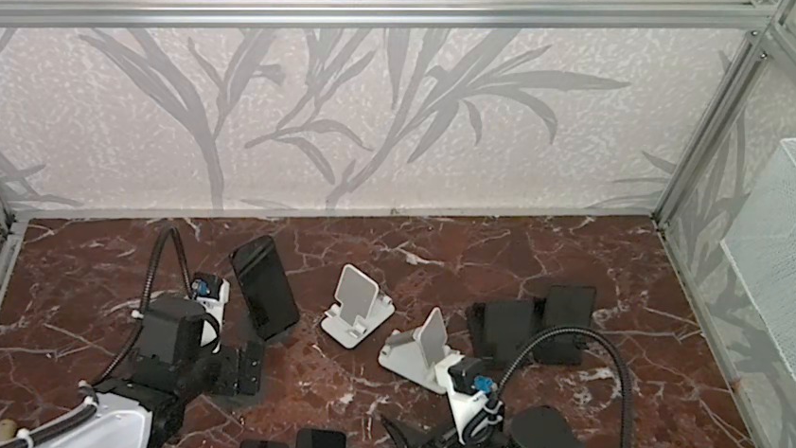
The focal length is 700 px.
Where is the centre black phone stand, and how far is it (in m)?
(500, 330), 1.005 m
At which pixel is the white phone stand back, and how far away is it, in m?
(360, 308), 1.036 m
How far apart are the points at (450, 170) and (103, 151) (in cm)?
60.4
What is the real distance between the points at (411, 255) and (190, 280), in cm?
48.9
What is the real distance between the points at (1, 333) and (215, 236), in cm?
38.1
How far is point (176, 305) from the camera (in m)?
0.762
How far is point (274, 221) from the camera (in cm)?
124.6
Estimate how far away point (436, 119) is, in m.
1.152
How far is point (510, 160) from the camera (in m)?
1.216
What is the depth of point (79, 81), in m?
1.083
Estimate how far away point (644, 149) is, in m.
1.193
